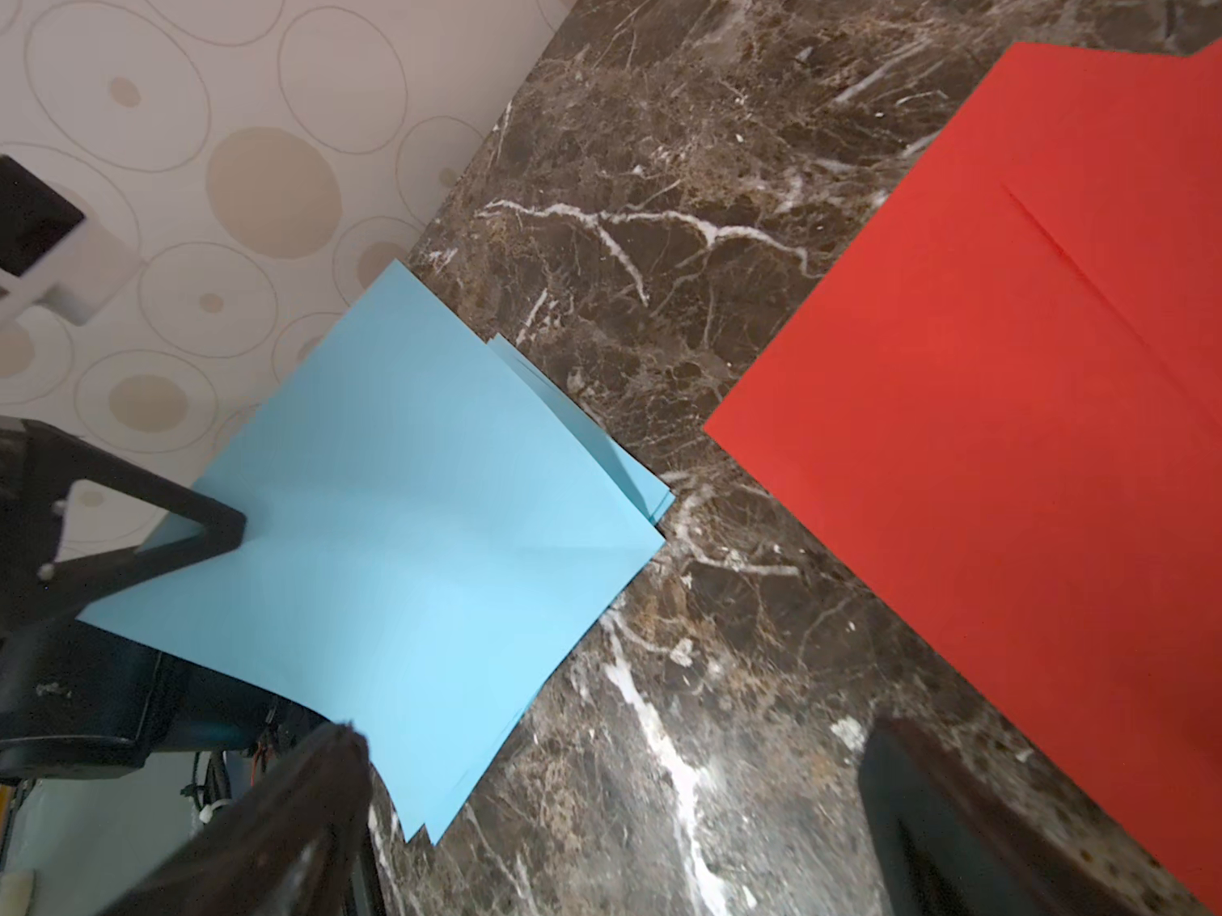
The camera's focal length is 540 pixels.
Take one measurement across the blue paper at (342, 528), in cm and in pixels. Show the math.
Real size ≈ 16.3 cm
Endpoints: (235, 436), (535, 693)
Apparent size = √((535 - 235)² + (693 - 436)²) = 395 px
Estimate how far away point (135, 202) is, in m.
0.444
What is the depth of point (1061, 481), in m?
0.160
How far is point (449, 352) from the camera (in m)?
0.246
